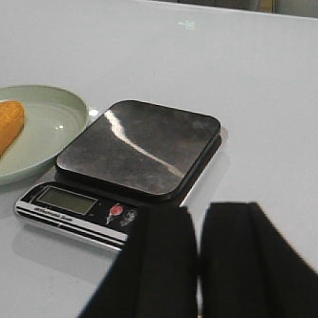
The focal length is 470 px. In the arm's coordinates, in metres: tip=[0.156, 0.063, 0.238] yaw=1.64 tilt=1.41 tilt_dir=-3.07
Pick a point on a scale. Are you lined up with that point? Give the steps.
Scale: pixel (138, 160)
Spot straight below the gripper: (199, 240)
Gap right in the image ≈ -0.064 m
Gap up in the image ≈ 0.291 m
Image right, in the arm's axes = (cos(yaw), sin(yaw)) = (cos(1.64), sin(1.64)) = (-0.069, 0.998)
Image up, in the arm's axes = (-sin(yaw), cos(yaw)) = (-0.998, -0.069)
Move = gap right · image right + gap up · image up = -0.064 · (-0.069, 0.998) + 0.291 · (-0.998, -0.069) = (-0.286, -0.084) m
Goal = tip + move = (0.156, 0.063) + (-0.286, -0.084) = (-0.130, -0.021) m
Length of the move = √((-0.286)² + (-0.084)²) = 0.298 m
Lined up (within 0.02 m)? 0.298 ≥ 0.02, so no
